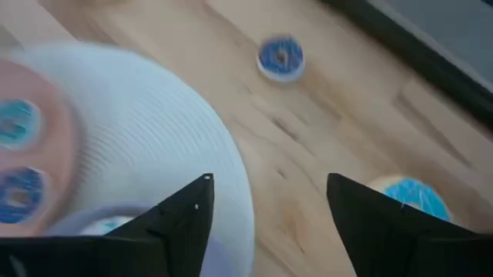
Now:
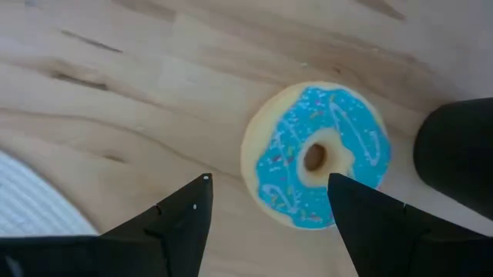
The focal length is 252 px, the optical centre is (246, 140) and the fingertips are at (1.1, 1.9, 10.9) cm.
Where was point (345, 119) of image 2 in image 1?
[427, 202]
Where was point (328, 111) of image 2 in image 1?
[418, 194]
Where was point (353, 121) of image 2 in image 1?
[432, 206]
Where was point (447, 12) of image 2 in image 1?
out of view
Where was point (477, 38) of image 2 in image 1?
out of view
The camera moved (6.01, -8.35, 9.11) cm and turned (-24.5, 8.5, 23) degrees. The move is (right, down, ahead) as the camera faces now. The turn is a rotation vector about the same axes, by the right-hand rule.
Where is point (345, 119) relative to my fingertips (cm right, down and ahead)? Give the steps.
In image 1: (427, 202)
Lens distortion: small
With the camera's turn undone = (427, 202) rotated by (24.5, -8.5, -23) degrees = (370, 29)
Parallax in y = 29 - 119 = -90 px
Pixels from centre = 29 - 140 = -111 px
Depth = (focal length * move down - pixels from centre * move ahead) / parallax = (252 * (-8.35) - (-111) * 9.11) / (-90) = (-2104.2 - (-1011.21)) / (-90) = -1092.99 / (-90) = 12.1 cm
Right of the camera = (x - centre x) * depth / focal length = (345 - 246) * 12.1 / 252 = 4.8 cm
Down from the camera = (y - centre y) * depth / focal length = (119 - 140) * 12.1 / 252 = -1.0 cm
From the fingertips = (right, down, depth) - fingertips = (4.8, -1.0, 12.1) - (1.1, 1.9, 10.9) = (3.7, -2.9, 1.2) cm
Would the fingertips close on that exact spot? no
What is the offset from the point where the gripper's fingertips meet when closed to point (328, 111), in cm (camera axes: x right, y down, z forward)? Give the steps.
In image 1: (418, 194)
Lens distortion: small
With the camera's turn undone = (418, 194) rotated by (24.5, -8.5, -23) degrees = (362, 24)
Parallax in y = 24 - 111 = -87 px
Pixels from centre = 24 - 140 = -116 px
Depth = (focal length * move down - pixels from centre * move ahead) / parallax = (252 * (-8.35) - (-116) * 9.11) / (-87) = (-2104.2 - (-1056.76)) / (-87) = -1047.44 / (-87) = 12.0 cm
Right of the camera = (x - centre x) * depth / focal length = (328 - 246) * 12.0 / 252 = 3.9 cm
Down from the camera = (y - centre y) * depth / focal length = (111 - 140) * 12.0 / 252 = -1.4 cm
From the fingertips = (right, down, depth) - fingertips = (3.9, -1.4, 12.0) - (1.1, 1.9, 10.9) = (2.8, -3.3, 1.1) cm
Would the fingertips close on that exact spot? no
